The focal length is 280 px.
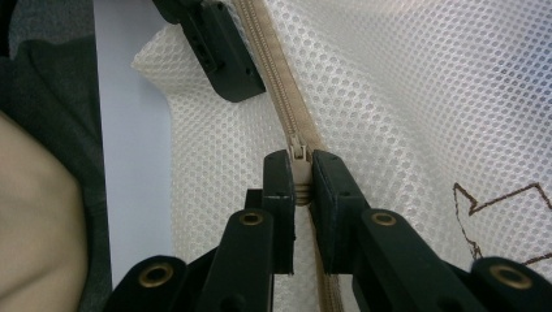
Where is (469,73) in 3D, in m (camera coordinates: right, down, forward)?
(0.112, -0.048, 0.163)

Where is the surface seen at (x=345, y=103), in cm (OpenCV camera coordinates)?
(3.1, -2.3, 12.5)

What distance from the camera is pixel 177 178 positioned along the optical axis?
0.146 m

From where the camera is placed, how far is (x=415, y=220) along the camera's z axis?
9.9 centimetres

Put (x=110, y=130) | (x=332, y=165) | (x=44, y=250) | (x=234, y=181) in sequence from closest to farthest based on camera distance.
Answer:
(x=332, y=165) → (x=234, y=181) → (x=110, y=130) → (x=44, y=250)

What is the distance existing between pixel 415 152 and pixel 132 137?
5.61 inches

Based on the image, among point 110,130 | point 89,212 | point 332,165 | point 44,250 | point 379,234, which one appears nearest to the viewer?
point 379,234

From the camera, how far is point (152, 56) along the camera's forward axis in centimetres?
15.1

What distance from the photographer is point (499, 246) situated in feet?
0.452

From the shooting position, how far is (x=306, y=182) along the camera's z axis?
94 millimetres

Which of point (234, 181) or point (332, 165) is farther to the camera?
point (234, 181)

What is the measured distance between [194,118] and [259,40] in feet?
0.215

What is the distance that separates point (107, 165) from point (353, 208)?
5.18 inches

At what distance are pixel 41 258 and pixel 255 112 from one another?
0.170 m

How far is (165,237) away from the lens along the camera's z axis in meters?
0.136

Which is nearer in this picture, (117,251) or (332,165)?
(332,165)

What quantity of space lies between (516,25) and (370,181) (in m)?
0.146

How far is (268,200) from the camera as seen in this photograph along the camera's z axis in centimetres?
7.4

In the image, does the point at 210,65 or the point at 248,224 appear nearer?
the point at 248,224

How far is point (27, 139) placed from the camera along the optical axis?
208mm

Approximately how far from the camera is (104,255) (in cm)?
21.7

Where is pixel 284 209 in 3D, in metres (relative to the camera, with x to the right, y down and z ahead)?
(0.002, 0.014, 0.075)
